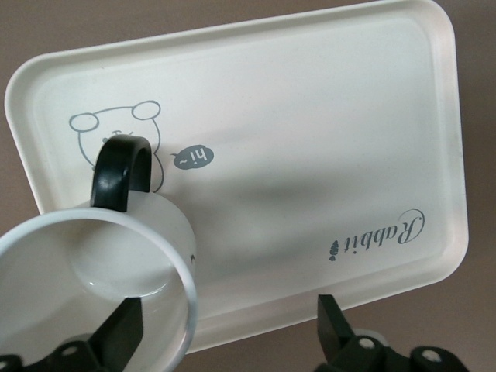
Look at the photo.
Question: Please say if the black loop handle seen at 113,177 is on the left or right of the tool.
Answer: Pretty sure it's left.

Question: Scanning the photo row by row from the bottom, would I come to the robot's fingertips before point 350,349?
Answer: No.

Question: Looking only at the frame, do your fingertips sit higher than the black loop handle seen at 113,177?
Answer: No.

